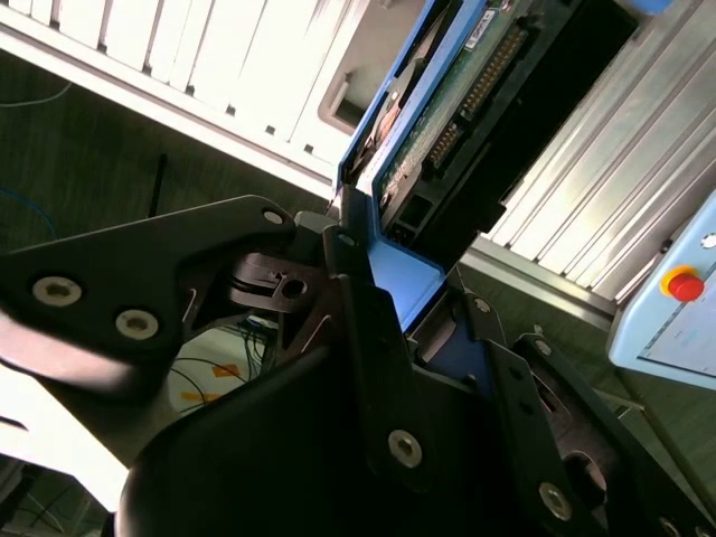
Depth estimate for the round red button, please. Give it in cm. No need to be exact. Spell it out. Forty-four centimetres
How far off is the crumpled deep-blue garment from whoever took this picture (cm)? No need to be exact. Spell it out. Not in view
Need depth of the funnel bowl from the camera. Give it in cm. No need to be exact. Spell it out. Funnel bowl not visible
